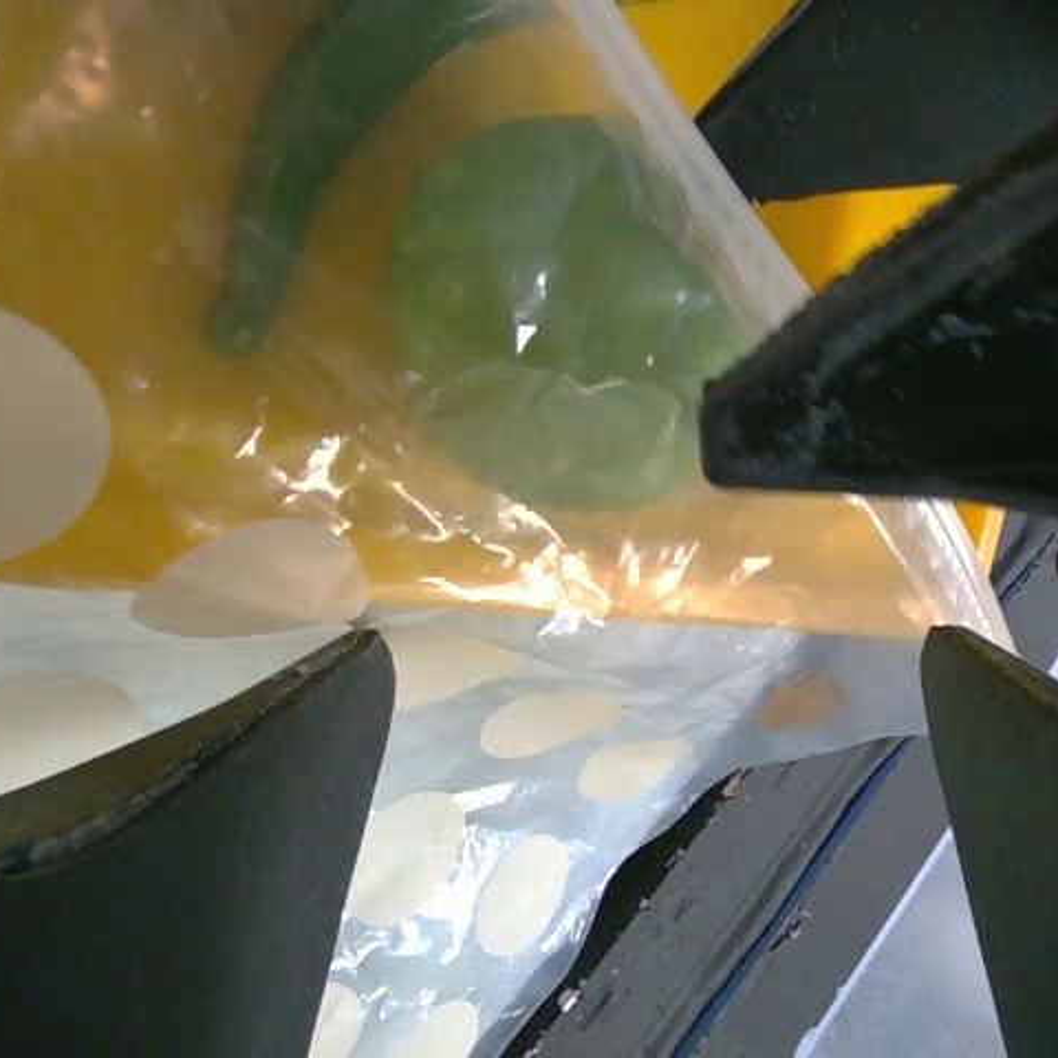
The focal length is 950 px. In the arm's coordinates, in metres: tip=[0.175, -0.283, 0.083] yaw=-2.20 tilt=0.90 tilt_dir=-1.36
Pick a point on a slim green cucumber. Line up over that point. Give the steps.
Slim green cucumber: pixel (366, 54)
Where the gripper would land: (438, 558)
Gap right in the picture ≈ -0.014 m
Gap up in the picture ≈ 0.095 m
Picture right, in the arm's axes = (cos(yaw), sin(yaw)) = (cos(-2.20), sin(-2.20)) = (-0.589, -0.808)
Picture up, in the arm's axes = (-sin(yaw), cos(yaw)) = (0.808, -0.589)
Move = gap right * picture right + gap up * picture up = -0.014 * (-0.589, -0.808) + 0.095 * (0.808, -0.589) = (0.085, -0.045) m
Goal = tip + move = (0.175, -0.283) + (0.085, -0.045) = (0.260, -0.328) m
Distance to move = sqrt(0.085^2 + (-0.045)^2) = 0.096 m
Lined up to begin with (within 0.02 m)? 0.096 >= 0.02, so no
